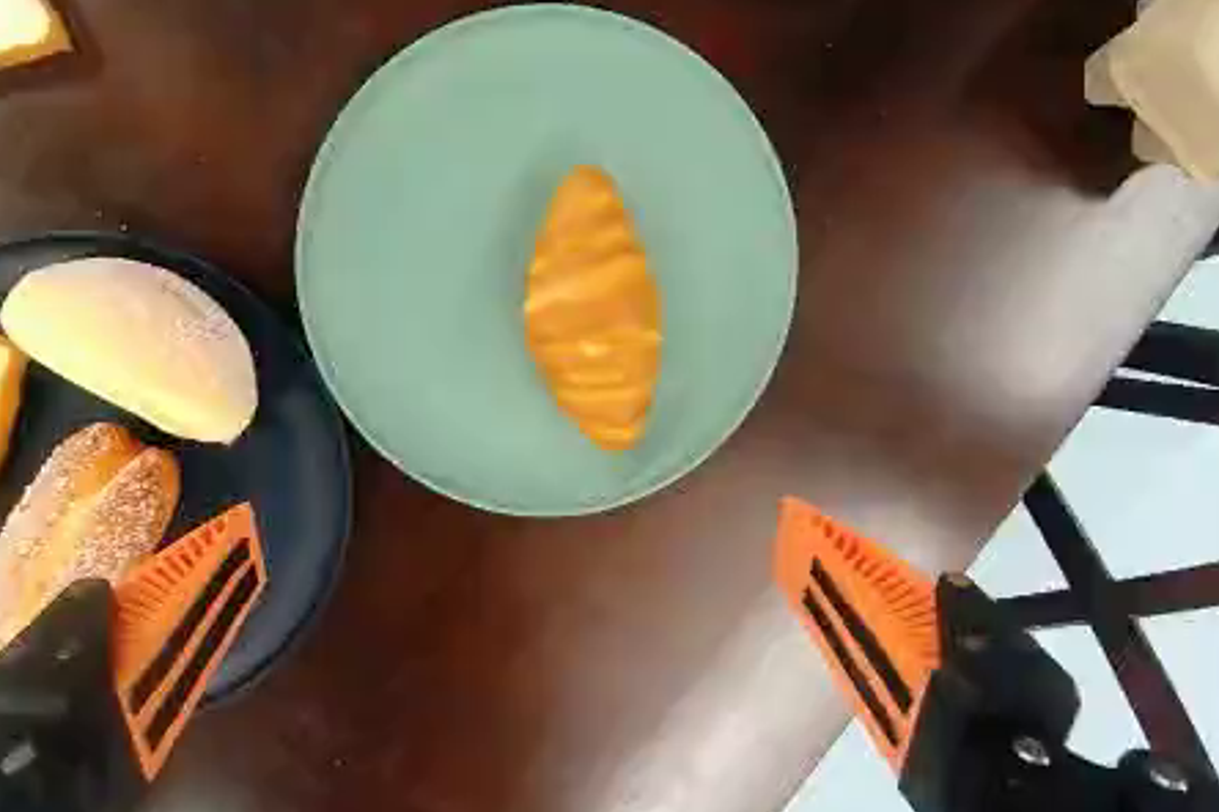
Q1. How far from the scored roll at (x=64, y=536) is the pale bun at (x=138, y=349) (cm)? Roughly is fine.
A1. 9

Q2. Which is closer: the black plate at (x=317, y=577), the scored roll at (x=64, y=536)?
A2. scored roll

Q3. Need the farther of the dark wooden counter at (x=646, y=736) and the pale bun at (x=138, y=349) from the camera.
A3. dark wooden counter

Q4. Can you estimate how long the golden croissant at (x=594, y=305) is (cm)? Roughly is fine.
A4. 14

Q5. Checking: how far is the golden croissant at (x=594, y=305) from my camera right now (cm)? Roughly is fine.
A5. 32

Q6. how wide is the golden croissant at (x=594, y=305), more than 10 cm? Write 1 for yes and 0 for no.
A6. 0

